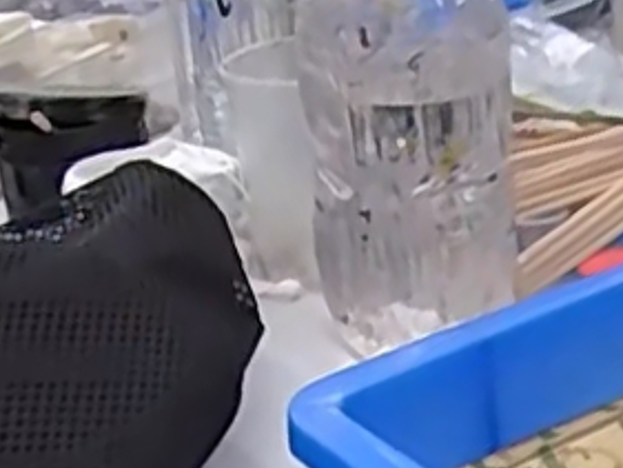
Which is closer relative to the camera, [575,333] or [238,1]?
[575,333]

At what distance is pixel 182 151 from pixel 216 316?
20.4 cm

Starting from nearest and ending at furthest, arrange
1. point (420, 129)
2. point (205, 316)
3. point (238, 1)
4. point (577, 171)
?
point (205, 316), point (420, 129), point (577, 171), point (238, 1)

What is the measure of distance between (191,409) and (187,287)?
0.045 m

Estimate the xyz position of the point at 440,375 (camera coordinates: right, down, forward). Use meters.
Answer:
(0.039, 0.043, 0.381)

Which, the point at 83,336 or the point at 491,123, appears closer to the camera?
the point at 83,336

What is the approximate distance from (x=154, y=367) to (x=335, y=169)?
0.481 ft

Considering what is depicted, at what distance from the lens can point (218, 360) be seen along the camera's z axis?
430mm

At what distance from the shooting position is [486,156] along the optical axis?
1.623 ft

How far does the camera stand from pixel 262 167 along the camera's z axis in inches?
24.59

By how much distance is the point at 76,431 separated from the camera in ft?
1.280

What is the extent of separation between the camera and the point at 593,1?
1029 millimetres

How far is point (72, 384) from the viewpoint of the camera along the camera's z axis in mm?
396

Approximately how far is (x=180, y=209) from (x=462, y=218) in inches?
4.50

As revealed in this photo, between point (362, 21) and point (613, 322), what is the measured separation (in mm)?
148

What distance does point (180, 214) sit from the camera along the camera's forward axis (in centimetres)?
46.7

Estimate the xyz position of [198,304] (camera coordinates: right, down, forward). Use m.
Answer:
(-0.039, 0.024, 0.436)

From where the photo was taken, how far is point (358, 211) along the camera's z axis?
49.7 centimetres

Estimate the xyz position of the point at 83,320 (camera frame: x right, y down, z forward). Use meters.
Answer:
(-0.073, 0.028, 0.411)

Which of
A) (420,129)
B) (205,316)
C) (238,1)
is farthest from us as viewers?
(238,1)

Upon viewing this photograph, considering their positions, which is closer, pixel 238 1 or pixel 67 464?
pixel 67 464

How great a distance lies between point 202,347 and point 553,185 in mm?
225

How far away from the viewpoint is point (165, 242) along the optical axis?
1.457 feet
